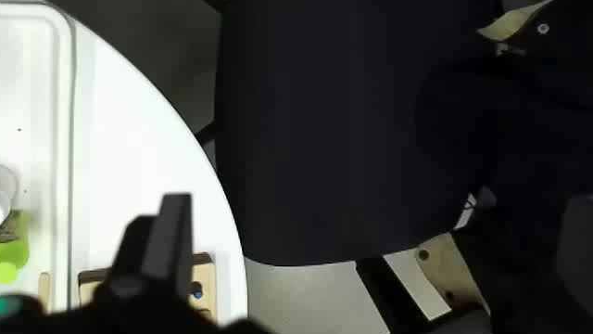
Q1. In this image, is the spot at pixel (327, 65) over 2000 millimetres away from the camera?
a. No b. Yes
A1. a

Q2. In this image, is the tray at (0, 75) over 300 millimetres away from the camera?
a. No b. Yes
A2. b

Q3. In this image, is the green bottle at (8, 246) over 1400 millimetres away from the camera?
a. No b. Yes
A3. a

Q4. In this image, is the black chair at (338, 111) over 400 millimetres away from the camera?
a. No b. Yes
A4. b

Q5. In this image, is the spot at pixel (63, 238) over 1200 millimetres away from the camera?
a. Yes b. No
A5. b

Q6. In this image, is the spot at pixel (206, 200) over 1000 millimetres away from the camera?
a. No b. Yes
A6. a

